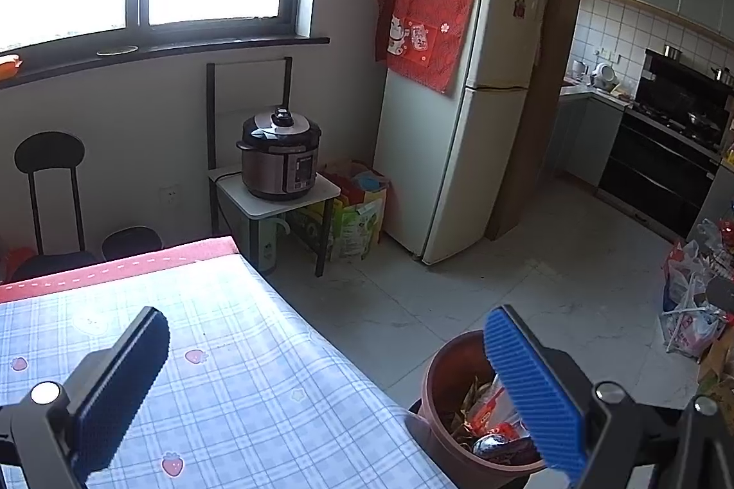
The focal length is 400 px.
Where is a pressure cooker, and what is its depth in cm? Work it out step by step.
Location: (279, 141)
Endpoints: (271, 200), (282, 107)
Apparent size = √((282 − 271)² + (200 − 107)²) = 94 px
Real size ≈ 31.8 cm
Depth = focal length × real size / apparent size = 400 × 31.8 / 94 = 135.3 cm
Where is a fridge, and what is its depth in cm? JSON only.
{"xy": [443, 147], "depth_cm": 154.0}
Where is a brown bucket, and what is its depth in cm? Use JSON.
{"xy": [461, 362], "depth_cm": 58.2}
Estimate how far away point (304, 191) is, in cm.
138.7
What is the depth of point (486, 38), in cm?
126.9
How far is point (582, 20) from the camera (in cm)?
280.5
